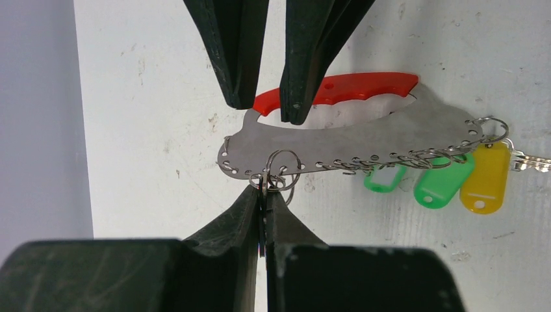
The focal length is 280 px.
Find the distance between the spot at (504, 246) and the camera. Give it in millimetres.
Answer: Close to 175mm.
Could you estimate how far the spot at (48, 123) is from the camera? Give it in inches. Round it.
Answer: Maybe 20in.
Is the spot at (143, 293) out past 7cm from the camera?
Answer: no
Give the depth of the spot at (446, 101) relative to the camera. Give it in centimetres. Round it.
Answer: The depth is 18cm.
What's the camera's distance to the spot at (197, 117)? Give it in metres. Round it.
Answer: Looks like 0.33m.
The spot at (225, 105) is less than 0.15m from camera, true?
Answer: no
